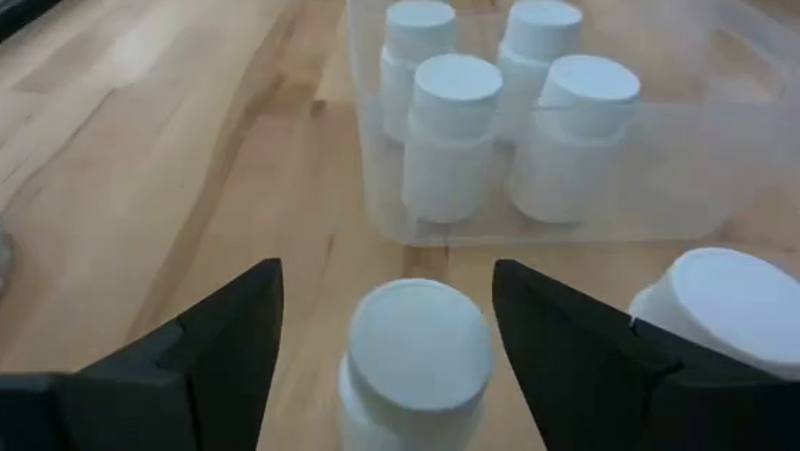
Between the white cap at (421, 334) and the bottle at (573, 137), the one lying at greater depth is the bottle.
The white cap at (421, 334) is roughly 3.7 cm across.
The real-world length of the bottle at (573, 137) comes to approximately 7.9 cm.
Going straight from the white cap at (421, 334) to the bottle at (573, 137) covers 11.9 cm.
